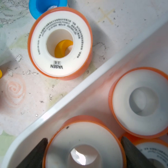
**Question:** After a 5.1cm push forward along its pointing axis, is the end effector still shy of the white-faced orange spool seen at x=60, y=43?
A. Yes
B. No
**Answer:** A. Yes

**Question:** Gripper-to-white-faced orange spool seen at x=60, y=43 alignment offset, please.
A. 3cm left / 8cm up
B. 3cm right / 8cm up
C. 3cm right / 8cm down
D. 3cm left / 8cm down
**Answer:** A. 3cm left / 8cm up

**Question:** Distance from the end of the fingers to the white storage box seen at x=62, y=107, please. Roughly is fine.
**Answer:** 4cm

